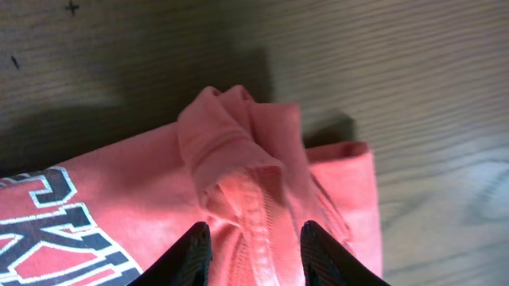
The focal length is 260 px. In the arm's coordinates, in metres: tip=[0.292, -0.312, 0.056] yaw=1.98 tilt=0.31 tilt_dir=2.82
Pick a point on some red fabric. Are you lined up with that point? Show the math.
Red fabric: at (221, 169)
Going straight down, the gripper lands at: (246, 215)
Gap right in the picture ≈ -0.010 m
Gap up in the picture ≈ 0.018 m
Picture right, in the arm's axes = (cos(yaw), sin(yaw)) = (cos(1.98), sin(1.98)) = (-0.398, 0.917)
Picture up, in the arm's axes = (-sin(yaw), cos(yaw)) = (-0.917, -0.398)
Move = gap right * picture right + gap up * picture up = -0.010 * (-0.398, 0.917) + 0.018 * (-0.917, -0.398) = (-0.013, -0.016) m
New position = tip + move = (0.292, -0.312) + (-0.013, -0.016) = (0.279, -0.328) m
Distance to move = sqrt((-0.013)^2 + (-0.016)^2) = 0.021 m
Lined up (within 0.02 m)? 0.021 >= 0.02, so no
